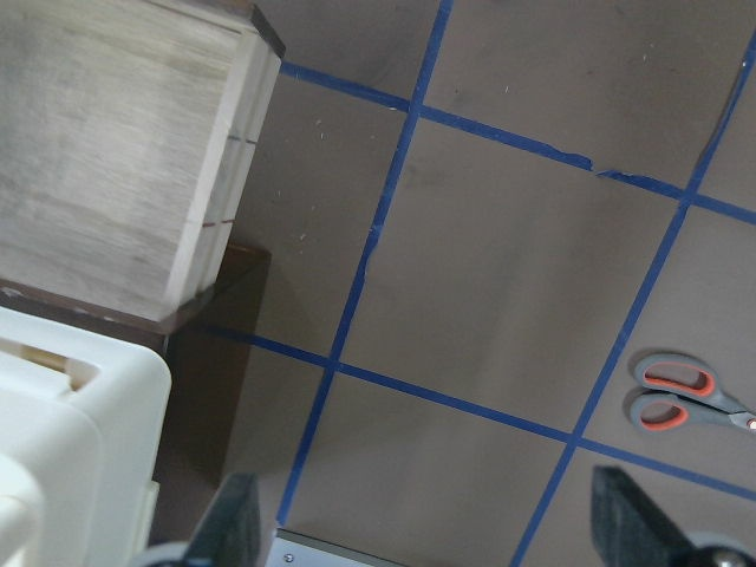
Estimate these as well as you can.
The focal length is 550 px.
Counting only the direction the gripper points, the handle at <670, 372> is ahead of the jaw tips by 0.331m.
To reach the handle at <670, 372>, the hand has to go right.
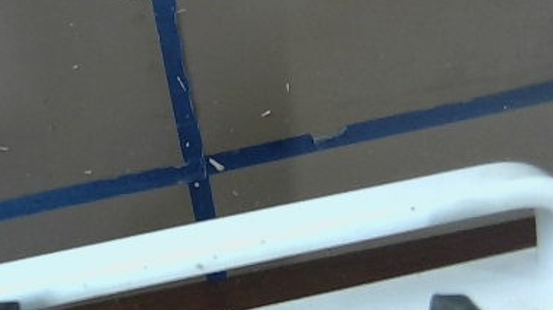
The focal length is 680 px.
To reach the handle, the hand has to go left.
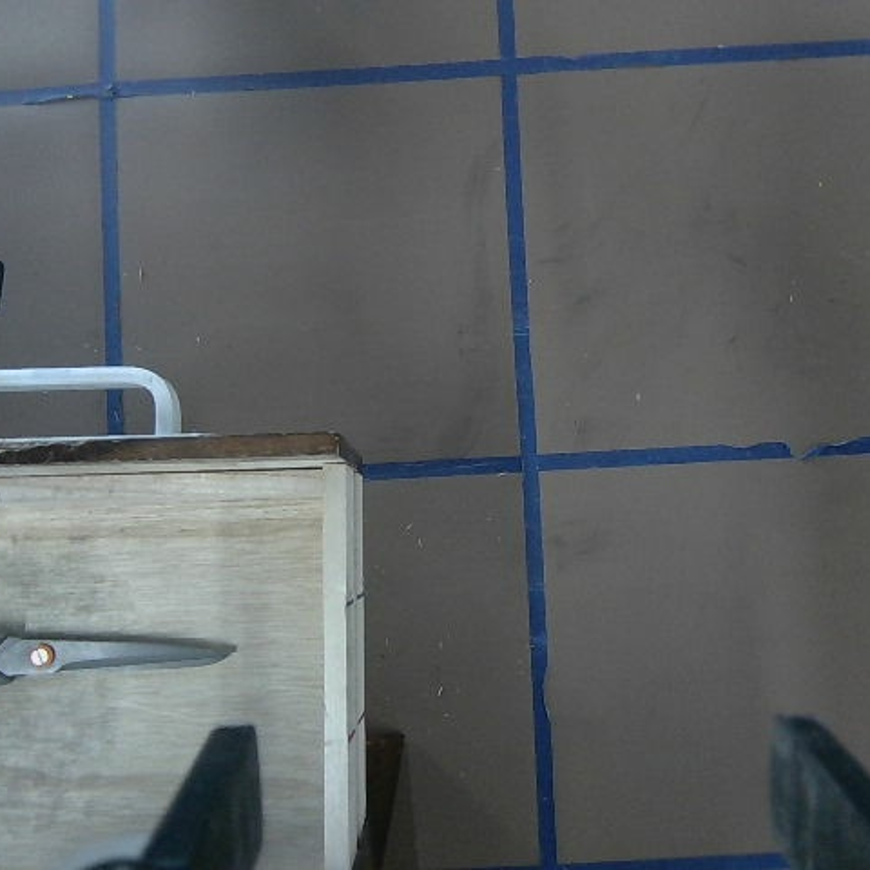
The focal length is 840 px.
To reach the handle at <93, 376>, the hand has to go left.
